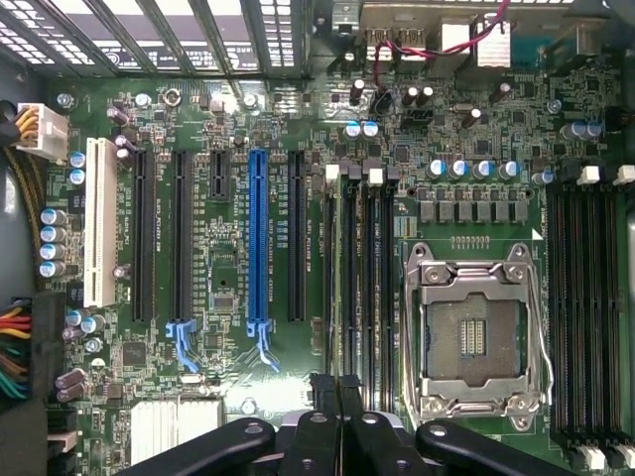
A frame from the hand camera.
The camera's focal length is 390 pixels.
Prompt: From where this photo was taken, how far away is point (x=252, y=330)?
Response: 7.8 inches or so.

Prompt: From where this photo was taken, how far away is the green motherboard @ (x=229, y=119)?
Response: 8.4 inches or so.

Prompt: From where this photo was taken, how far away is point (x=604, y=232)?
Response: 8.5 inches or so.

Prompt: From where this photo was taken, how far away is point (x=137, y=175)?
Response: 7.9 inches or so.

